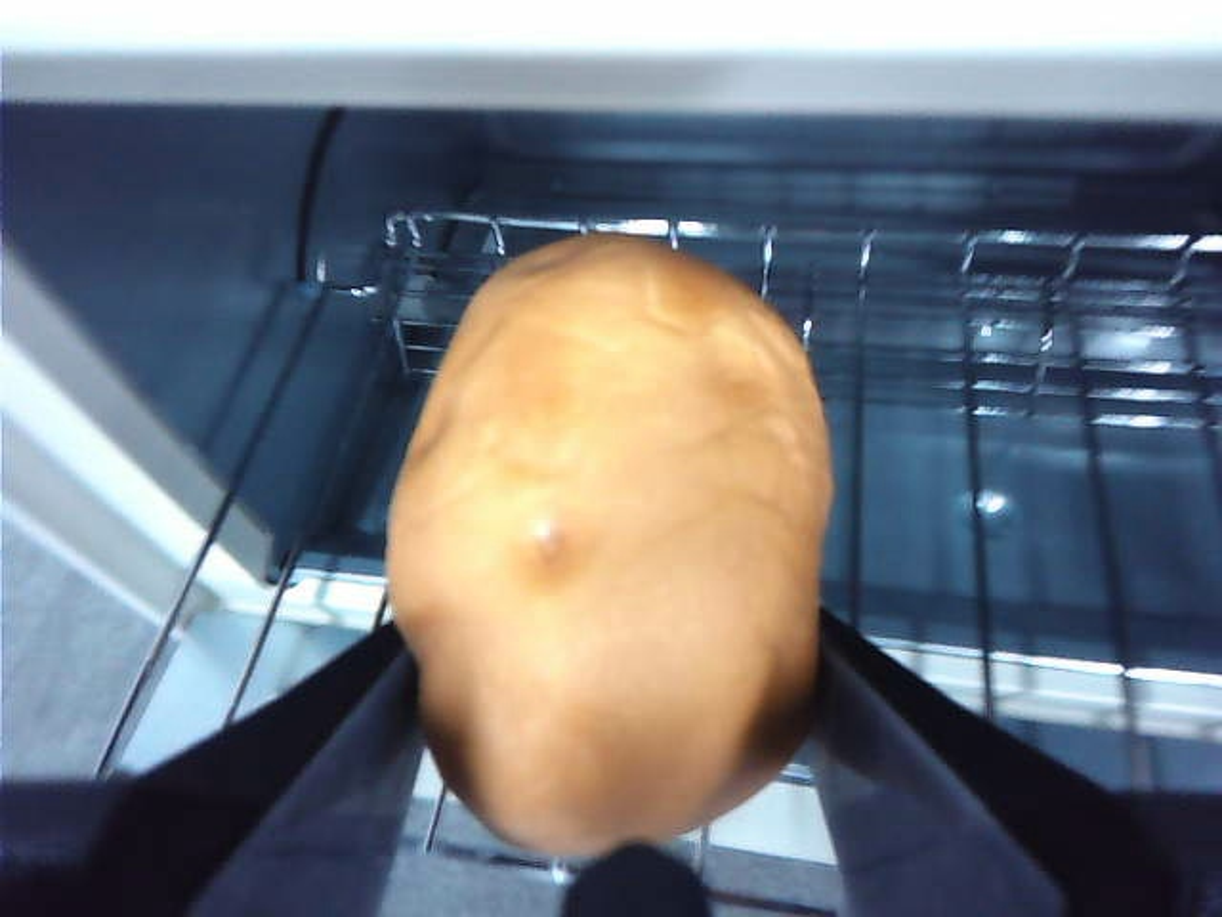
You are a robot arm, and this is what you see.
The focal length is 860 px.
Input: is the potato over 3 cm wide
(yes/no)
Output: yes
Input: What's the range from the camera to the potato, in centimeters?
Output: 9.3
